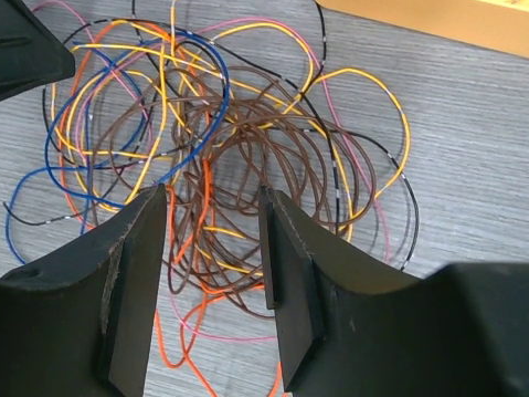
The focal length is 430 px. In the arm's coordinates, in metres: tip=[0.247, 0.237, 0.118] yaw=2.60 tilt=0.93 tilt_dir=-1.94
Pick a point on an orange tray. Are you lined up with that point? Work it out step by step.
Orange tray: at (419, 6)
Going straight down, the gripper lands at: (255, 186)
Gap right in the picture: about 0.081 m
Gap up in the picture: about 0.085 m
Picture right, in the arm's axes = (cos(yaw), sin(yaw)) = (cos(2.60), sin(2.60)) = (-0.857, 0.516)
Picture up, in the arm's axes = (-sin(yaw), cos(yaw)) = (-0.516, -0.857)
Move = gap right * picture right + gap up * picture up = 0.081 * (-0.857, 0.516) + 0.085 * (-0.516, -0.857) = (-0.113, -0.031) m
Goal = tip + move = (0.247, 0.237) + (-0.113, -0.031) = (0.134, 0.206) m
Length of the move = sqrt((-0.113)^2 + (-0.031)^2) = 0.117 m
Lined up (within 0.02 m)? 0.117 >= 0.02, so no
